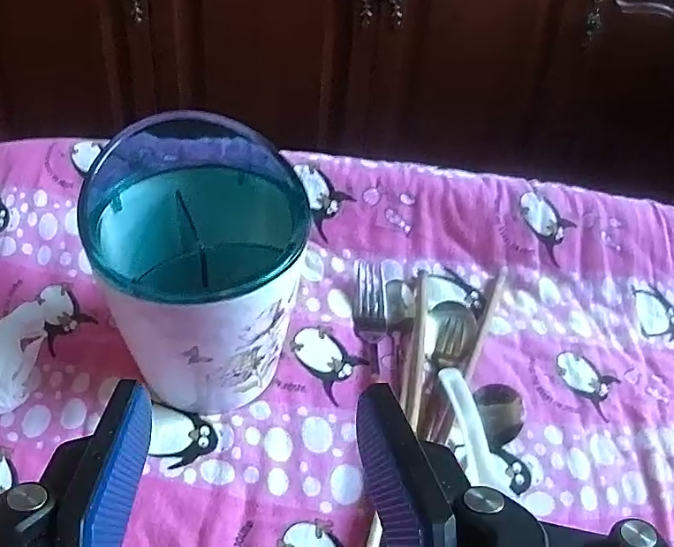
The point at 431,78 is at a depth of 95 cm.
Relative to the camera, the point at 51,255 sits at a depth of 37 cm.
The point at 355,117 is more remote from the camera than the point at 617,495 by 70 cm.
Looking through the camera, the point at 571,436 is about 32 cm away.
Between the point at 219,133 and the point at 617,495, the distance is 33 cm.
Between the point at 483,369 and the point at 219,133, the one that lies farther from the camera is the point at 483,369.
Going straight from the point at 431,78 to the point at 355,117 covers 16 cm.
